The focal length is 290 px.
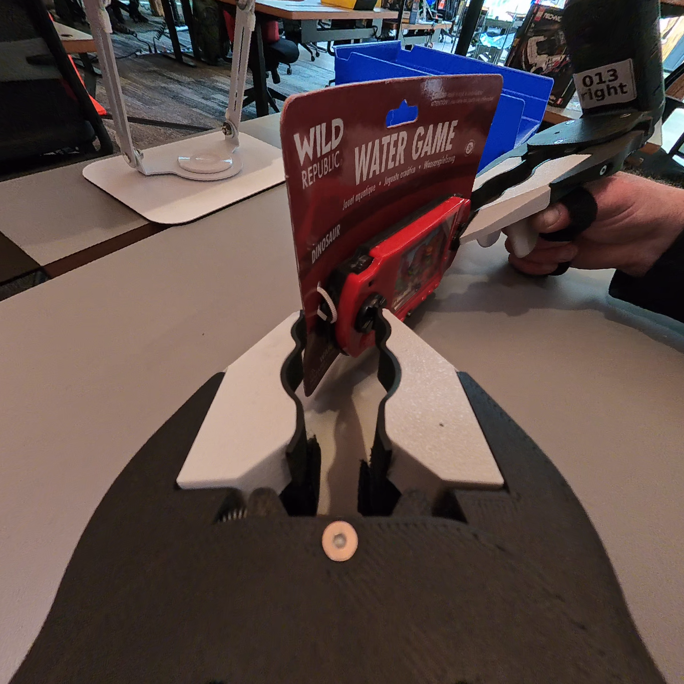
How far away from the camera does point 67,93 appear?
2.957 feet

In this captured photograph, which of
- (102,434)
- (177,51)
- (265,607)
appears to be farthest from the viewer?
(177,51)

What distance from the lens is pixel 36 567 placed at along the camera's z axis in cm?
12.6

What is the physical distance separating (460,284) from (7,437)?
34.1 cm

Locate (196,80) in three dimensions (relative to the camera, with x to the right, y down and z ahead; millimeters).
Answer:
(-1576, -2834, 3109)

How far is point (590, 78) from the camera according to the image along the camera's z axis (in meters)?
0.216

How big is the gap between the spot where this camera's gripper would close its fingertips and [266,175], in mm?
303

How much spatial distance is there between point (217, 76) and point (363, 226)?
4541 mm

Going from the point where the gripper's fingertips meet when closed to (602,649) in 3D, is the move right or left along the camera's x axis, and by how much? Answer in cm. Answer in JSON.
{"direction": "right", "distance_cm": 3.6}

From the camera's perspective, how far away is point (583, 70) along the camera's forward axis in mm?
215

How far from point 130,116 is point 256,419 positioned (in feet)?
11.053

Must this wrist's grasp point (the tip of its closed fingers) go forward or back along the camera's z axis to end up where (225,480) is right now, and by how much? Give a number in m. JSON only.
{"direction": "back", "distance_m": 0.089}

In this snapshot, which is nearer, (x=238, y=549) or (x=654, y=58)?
(x=238, y=549)

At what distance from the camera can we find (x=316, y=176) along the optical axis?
102 mm

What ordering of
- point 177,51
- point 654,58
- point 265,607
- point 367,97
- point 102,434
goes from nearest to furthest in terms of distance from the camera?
point 265,607, point 367,97, point 102,434, point 654,58, point 177,51

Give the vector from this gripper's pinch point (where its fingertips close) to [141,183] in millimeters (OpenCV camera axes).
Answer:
(-222, -160, 167)

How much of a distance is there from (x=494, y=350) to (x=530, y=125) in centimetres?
48.5

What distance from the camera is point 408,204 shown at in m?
0.164

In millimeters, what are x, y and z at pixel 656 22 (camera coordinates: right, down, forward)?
(202, -205, 184)

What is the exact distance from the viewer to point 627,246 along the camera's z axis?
0.250 meters

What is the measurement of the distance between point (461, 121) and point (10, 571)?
0.999 ft

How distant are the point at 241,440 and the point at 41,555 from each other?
14.3 centimetres

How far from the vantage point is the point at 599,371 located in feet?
0.765

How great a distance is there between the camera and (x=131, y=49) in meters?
3.505

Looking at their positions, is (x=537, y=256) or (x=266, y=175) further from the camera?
(x=266, y=175)

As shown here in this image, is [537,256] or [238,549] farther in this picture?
[537,256]

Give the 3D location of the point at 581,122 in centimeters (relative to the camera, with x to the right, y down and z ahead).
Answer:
(19.5, -17.8, 23.3)
